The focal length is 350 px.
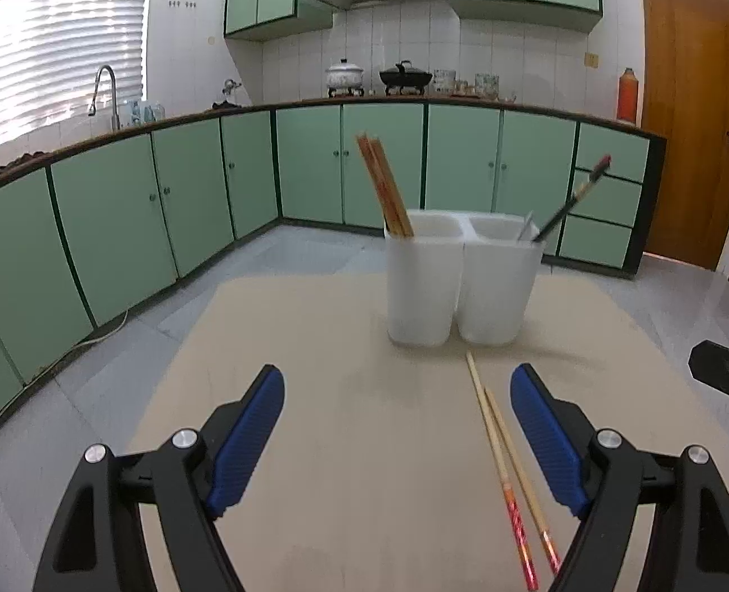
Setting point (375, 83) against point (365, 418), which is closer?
point (365, 418)

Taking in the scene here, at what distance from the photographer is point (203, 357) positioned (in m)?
0.341

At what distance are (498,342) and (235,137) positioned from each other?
178.0 cm

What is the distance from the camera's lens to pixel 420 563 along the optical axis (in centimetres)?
16.5

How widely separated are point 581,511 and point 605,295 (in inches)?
18.57

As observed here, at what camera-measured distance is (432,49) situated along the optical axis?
1.742m

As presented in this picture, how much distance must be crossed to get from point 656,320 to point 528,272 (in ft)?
4.647

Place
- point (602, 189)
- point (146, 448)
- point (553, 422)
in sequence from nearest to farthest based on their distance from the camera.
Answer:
1. point (553, 422)
2. point (146, 448)
3. point (602, 189)

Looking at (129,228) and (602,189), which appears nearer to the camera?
(129,228)

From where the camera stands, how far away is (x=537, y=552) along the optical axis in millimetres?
155

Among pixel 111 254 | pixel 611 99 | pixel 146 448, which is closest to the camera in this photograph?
pixel 146 448

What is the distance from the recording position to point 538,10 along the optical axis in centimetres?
114.1

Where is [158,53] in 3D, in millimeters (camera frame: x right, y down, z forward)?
(-1284, -1405, 1405)

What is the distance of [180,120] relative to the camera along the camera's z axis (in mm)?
1254

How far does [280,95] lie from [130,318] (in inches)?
78.24

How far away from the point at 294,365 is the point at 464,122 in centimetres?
151.4

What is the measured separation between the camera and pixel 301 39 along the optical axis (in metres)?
2.025

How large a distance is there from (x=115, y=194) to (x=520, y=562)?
153.2 cm

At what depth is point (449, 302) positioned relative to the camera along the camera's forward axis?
0.325m

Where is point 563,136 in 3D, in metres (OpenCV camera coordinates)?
(0.893, -0.726, 1.259)

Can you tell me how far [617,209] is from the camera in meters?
1.296

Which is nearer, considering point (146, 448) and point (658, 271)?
point (146, 448)

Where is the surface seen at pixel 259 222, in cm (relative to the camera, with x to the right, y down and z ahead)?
(-64.2, -44.2, 200.5)
